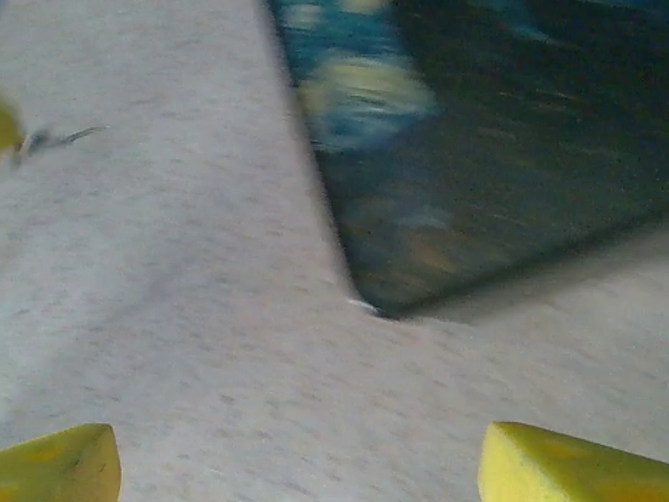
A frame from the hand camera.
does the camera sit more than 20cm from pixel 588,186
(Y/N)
N
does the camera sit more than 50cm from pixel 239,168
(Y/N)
N
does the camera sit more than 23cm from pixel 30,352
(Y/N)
Y
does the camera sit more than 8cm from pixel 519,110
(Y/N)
Y
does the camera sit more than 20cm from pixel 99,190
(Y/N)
Y
